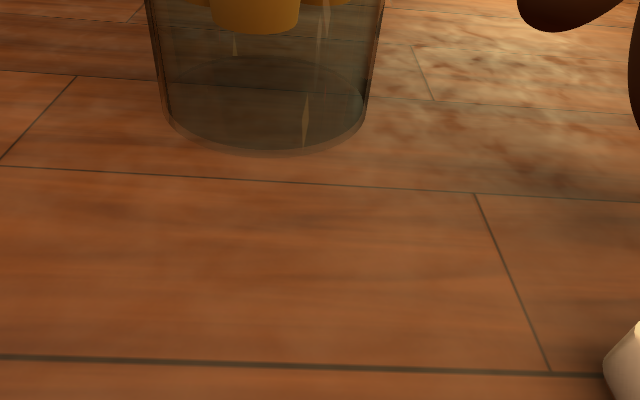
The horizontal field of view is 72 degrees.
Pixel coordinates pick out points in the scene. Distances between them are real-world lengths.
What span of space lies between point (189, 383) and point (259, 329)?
0.125 feet

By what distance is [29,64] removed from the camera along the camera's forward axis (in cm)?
38.6

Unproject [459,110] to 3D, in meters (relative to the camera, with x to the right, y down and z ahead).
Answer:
(0.124, -0.079, 0.388)

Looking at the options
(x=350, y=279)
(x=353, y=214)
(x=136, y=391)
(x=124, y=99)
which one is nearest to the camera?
(x=136, y=391)

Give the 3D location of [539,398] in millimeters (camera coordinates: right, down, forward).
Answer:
(96, 87, 192)

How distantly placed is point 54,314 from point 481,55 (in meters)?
0.47

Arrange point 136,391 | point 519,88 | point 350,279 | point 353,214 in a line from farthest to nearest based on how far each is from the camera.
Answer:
point 519,88
point 353,214
point 350,279
point 136,391

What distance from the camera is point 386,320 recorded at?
0.22 metres

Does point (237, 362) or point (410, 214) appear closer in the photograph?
point (237, 362)

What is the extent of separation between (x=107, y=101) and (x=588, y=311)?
360mm

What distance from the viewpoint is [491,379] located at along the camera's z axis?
0.20m

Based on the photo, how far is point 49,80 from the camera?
1.207 ft

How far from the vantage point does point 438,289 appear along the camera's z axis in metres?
0.23

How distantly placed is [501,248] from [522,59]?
1.051 ft

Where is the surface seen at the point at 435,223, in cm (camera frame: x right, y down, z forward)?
(7.2, 1.5, 27.3)

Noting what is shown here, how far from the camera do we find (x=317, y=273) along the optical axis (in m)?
0.23

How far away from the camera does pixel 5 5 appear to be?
19.13 inches

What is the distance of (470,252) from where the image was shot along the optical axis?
0.842ft

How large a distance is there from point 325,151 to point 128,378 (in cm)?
19.6

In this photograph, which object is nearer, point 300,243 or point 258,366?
point 258,366

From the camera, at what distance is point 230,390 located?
18.4 cm

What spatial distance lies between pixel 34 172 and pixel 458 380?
27.4 cm

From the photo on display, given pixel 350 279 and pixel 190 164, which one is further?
pixel 190 164
